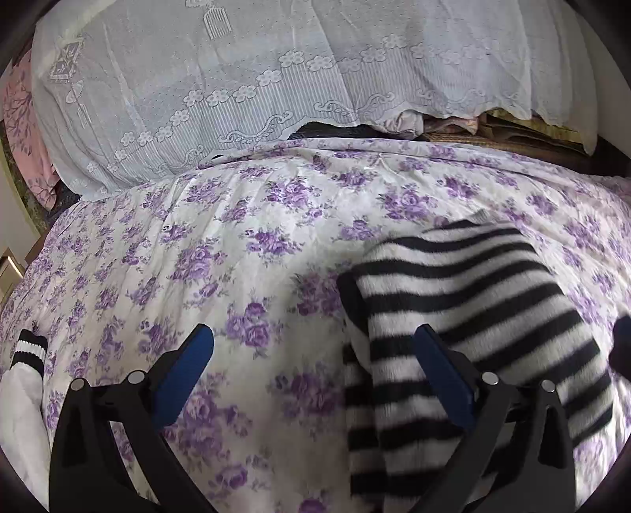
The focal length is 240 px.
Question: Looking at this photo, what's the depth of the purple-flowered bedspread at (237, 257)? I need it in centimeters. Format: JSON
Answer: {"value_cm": 24.6}

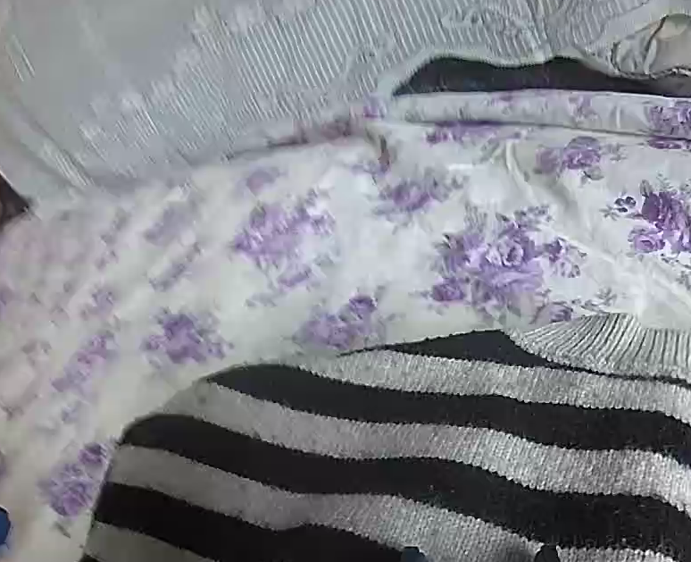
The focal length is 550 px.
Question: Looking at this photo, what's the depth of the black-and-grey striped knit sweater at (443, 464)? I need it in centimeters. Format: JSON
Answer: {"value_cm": 13.6}

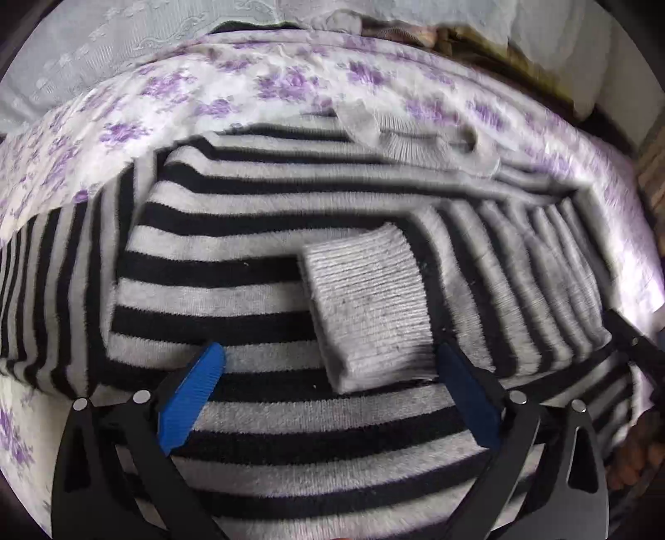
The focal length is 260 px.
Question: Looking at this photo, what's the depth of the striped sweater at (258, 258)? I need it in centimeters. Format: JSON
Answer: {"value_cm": 11.5}

